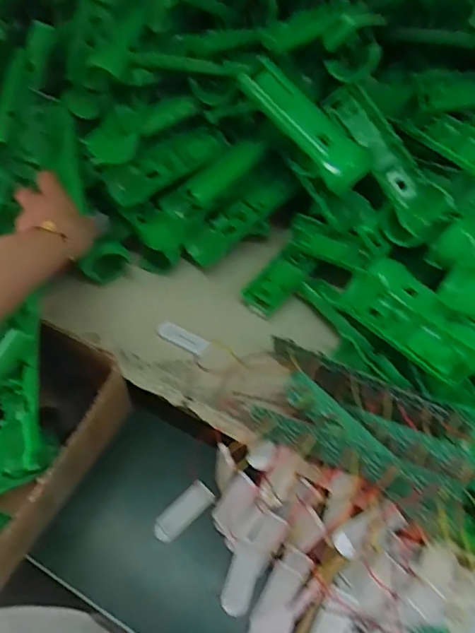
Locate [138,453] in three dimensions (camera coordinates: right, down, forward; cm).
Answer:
(-9.3, 12.9, 47.9)

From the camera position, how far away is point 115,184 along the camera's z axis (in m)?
0.54

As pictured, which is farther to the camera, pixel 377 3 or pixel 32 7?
pixel 32 7

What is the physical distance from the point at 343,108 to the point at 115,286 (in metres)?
0.30

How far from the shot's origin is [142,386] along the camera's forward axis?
1.547 feet

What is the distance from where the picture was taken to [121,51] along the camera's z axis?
0.51 metres

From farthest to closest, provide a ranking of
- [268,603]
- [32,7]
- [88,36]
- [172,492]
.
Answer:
[32,7], [88,36], [172,492], [268,603]

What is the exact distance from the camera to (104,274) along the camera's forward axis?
560mm

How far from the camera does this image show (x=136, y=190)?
540mm

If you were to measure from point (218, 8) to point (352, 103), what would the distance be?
0.17 meters

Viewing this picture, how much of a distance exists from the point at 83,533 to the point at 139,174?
0.36 metres

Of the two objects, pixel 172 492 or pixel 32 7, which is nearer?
pixel 172 492

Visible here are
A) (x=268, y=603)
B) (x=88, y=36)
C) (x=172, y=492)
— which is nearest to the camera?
(x=268, y=603)

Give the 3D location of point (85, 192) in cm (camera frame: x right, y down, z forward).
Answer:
(-17.0, -13.8, 56.7)

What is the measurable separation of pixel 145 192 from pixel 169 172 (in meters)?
0.04

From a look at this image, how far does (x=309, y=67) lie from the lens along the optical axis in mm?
552

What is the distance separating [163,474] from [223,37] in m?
0.43

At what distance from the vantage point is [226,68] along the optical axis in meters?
0.52

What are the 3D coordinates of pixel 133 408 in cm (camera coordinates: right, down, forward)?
(-9.9, 8.8, 48.4)

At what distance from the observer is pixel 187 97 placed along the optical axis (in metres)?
0.56

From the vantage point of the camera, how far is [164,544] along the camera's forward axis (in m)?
0.45

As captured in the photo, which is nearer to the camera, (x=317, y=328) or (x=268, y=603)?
(x=268, y=603)

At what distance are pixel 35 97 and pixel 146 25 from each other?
0.445ft
